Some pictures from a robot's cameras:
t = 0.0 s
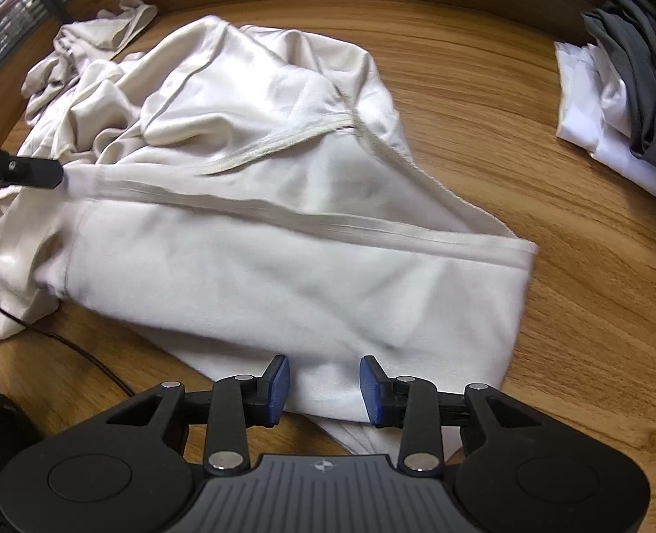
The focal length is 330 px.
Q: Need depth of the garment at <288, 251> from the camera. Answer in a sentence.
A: The garment at <288, 251> sits 16.0 centimeters from the camera.
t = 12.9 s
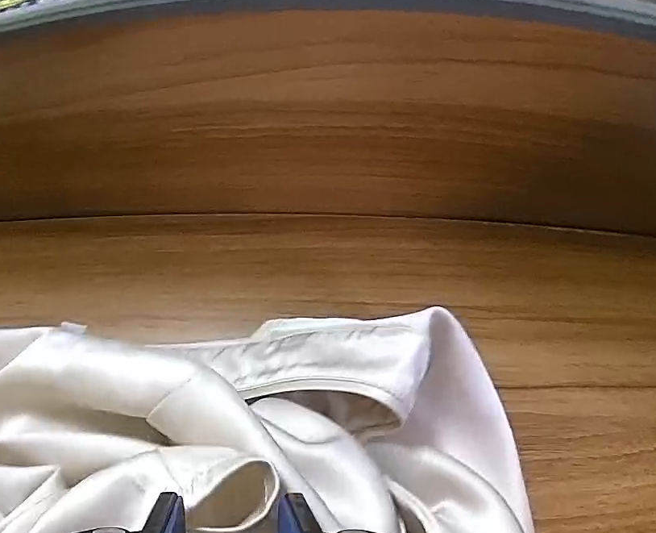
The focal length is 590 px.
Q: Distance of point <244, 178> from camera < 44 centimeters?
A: yes
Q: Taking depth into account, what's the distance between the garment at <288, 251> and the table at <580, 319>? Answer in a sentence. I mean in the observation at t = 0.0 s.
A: From the garment at <288, 251> to the table at <580, 319> it is 17.9 centimeters.
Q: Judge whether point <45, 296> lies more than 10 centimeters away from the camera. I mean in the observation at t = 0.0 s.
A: yes
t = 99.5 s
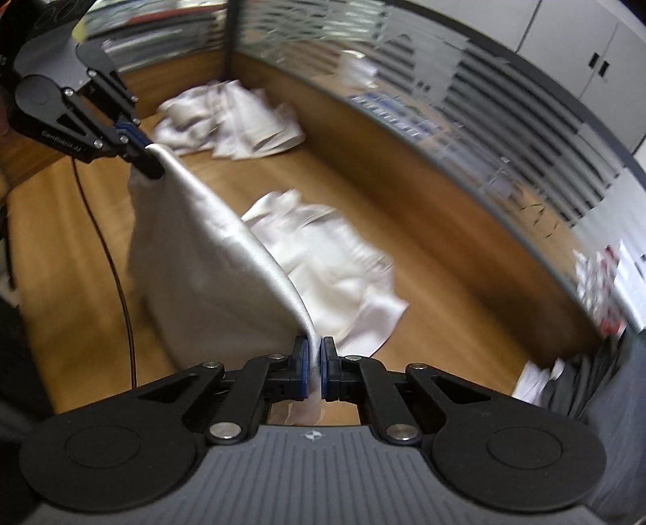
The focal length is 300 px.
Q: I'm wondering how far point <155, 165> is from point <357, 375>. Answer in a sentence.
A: distance from point <357, 375> to point <155, 165> is roughly 17.5 centimeters
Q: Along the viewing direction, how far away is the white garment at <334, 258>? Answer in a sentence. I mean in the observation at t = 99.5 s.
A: Seen from the camera, the white garment at <334, 258> lies at a depth of 40.8 centimeters.
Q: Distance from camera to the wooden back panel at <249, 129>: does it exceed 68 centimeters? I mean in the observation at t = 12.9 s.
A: no
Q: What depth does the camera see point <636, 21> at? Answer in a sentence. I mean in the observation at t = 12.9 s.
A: Along the camera's viewing axis, point <636, 21> is 23.0 centimeters out.
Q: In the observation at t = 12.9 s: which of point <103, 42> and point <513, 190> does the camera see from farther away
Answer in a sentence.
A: Of point <103, 42> and point <513, 190>, the one sitting further away is point <513, 190>.
